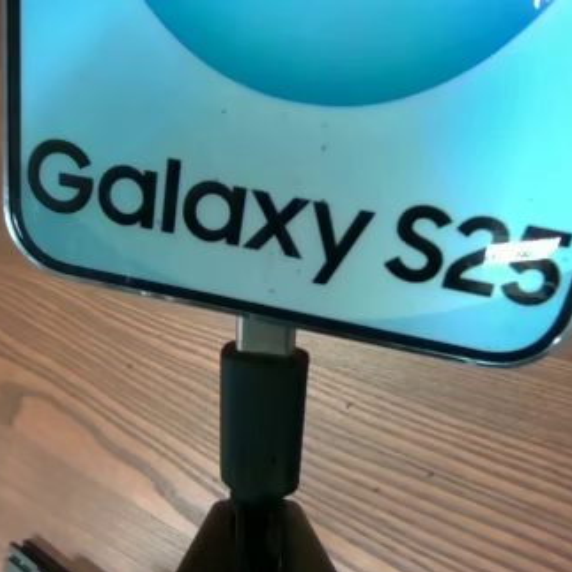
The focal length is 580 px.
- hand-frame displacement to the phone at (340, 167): 0.9 cm to the right, 6.0 cm up and 0.9 cm back
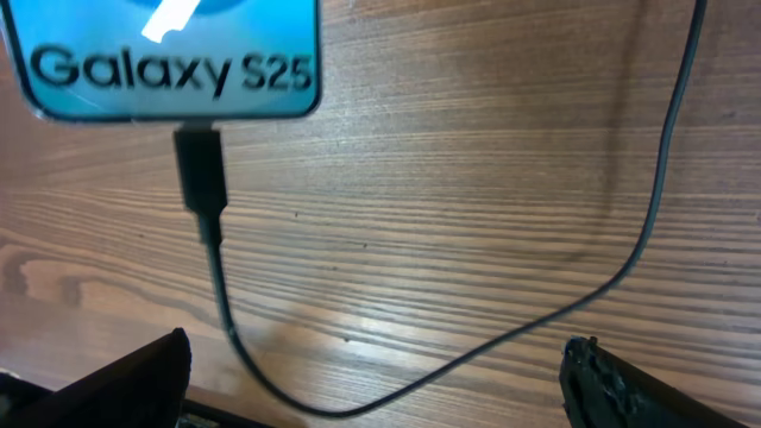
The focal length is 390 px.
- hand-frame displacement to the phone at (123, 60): 6.0 cm to the left, 6.7 cm up and 2.4 cm forward
